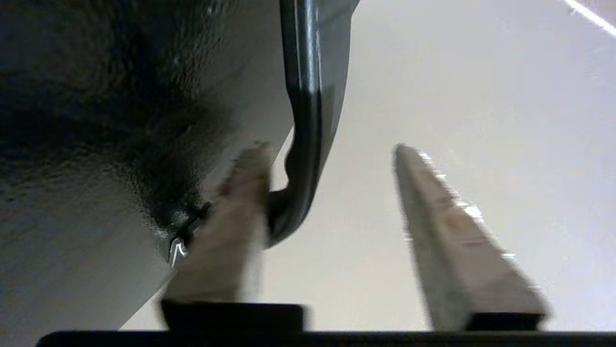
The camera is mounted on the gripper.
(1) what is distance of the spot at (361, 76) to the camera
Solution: Somewhere near 35.8 cm.
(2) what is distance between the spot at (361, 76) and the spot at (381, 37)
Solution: Just about 4.6 cm.
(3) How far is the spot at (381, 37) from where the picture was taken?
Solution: Approximately 34.4 cm.
